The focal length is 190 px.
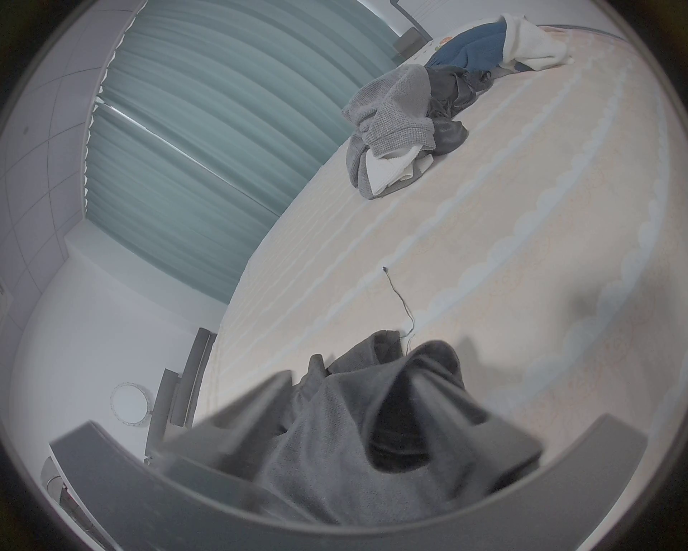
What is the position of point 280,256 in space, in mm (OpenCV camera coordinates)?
(-203, -62, 585)

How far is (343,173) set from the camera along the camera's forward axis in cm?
54.1

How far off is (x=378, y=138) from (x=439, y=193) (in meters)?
0.104

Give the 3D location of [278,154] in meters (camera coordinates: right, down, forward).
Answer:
(-0.492, -0.926, 1.226)

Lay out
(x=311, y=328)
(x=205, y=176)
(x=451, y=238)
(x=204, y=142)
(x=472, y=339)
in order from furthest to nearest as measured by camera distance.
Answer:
(x=205, y=176) > (x=204, y=142) > (x=311, y=328) > (x=451, y=238) > (x=472, y=339)

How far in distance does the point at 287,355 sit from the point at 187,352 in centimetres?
252.9

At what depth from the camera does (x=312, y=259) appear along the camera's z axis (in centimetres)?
35.9

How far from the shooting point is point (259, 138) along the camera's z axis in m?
1.123

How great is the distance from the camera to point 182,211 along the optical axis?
4.576 feet

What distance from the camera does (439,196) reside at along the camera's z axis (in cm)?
17.9

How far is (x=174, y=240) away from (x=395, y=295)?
2.392 m

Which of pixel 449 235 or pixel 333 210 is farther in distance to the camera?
pixel 333 210

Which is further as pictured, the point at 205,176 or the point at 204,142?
the point at 205,176

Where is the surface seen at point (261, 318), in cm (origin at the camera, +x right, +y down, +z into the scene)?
(-20.6, 10.5, 43.7)

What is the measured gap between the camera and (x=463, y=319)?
110 mm

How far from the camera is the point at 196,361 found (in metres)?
1.708

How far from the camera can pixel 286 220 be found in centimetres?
91.5

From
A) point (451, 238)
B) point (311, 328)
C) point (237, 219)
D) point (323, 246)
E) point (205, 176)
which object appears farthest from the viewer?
point (237, 219)

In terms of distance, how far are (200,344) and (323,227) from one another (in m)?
2.435

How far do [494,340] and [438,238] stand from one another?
0.101 meters

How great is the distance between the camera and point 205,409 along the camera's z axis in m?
0.499

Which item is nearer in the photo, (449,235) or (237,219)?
(449,235)

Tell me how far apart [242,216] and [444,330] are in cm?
183.8
